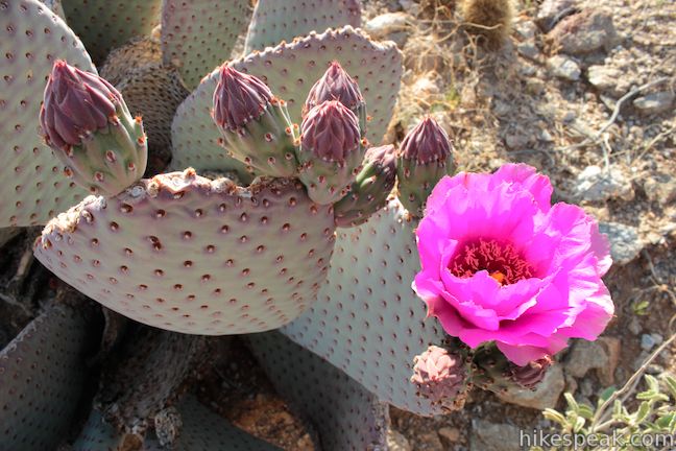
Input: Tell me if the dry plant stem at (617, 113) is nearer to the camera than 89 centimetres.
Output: Yes
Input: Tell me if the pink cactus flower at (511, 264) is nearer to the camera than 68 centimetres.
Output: Yes
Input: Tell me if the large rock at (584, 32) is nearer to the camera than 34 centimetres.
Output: No
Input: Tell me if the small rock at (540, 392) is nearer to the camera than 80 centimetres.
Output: Yes
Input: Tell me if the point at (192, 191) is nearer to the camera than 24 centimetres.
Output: No
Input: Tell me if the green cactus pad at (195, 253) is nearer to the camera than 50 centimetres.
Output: Yes
